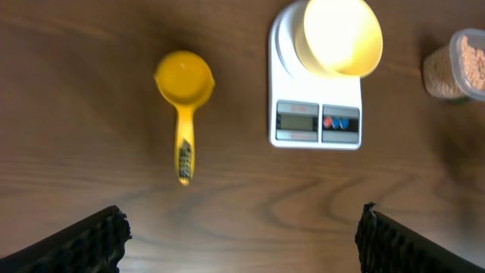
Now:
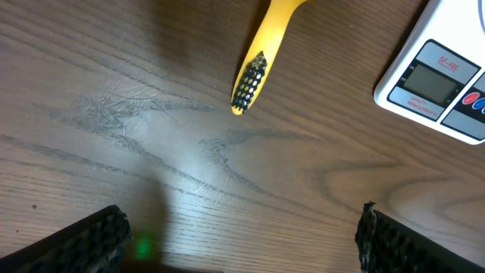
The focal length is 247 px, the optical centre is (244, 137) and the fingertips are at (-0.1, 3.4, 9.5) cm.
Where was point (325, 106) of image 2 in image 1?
[242, 159]
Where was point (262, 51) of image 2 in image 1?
[183, 137]
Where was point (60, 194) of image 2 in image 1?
out of view
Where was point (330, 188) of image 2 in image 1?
[278, 217]
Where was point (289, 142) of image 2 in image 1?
[230, 192]
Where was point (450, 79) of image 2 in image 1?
[306, 115]
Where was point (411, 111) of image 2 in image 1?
[297, 141]
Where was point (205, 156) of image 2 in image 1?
[176, 224]
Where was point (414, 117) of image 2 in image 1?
[303, 144]
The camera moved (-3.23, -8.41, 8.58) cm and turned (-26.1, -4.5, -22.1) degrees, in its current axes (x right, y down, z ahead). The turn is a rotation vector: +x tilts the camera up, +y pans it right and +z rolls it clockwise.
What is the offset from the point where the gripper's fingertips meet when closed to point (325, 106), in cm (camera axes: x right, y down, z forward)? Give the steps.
In image 1: (242, 159)
Lens distortion: small
Without the rotation = (242, 159) rotated by (26.1, 4.5, 22.1) degrees = (276, 46)
Shift in y = 46 - 106 = -60 px
Pixels from centre = 46 - 137 = -91 px
Depth = (focal length * move down - pixels from centre * move ahead) / shift = (247 * (-8.41) - (-91) * 8.58) / (-60) = (-2077.27 - (-780.78)) / (-60) = -1296.49 / (-60) = 21.6 cm
Right of the camera = (x - centre x) * depth / focal length = (325 - 244) * 21.6 / 247 = 7.1 cm
Down from the camera = (y - centre y) * depth / focal length = (106 - 137) * 21.6 / 247 = -2.7 cm
From the fingertips = (right, down, depth) - fingertips = (7.1, -2.7, 21.6) - (-0.1, 3.4, 9.5) = (7.2, -6.1, 12.1) cm
Between the fingers? no
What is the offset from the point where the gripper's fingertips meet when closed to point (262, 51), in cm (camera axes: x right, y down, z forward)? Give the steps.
In image 1: (183, 137)
Lens distortion: small
Without the rotation = (183, 137) rotated by (26.1, 4.5, 22.1) degrees = (225, -3)
Shift in y = -3 - 51 = -54 px
Pixels from centre = -3 - 137 = -140 px
Depth = (focal length * move down - pixels from centre * move ahead) / shift = (247 * (-8.41) - (-140) * 8.58) / (-54) = (-2077.27 - (-1201.2)) / (-54) = -876.07 / (-54) = 16.2 cm
Right of the camera = (x - centre x) * depth / focal length = (262 - 244) * 16.2 / 247 = 1.2 cm
Down from the camera = (y - centre y) * depth / focal length = (51 - 137) * 16.2 / 247 = -5.6 cm
From the fingertips = (right, down, depth) - fingertips = (1.2, -5.6, 16.2) - (-0.1, 3.4, 9.5) = (1.3, -9.0, 6.7) cm
Between the fingers? no
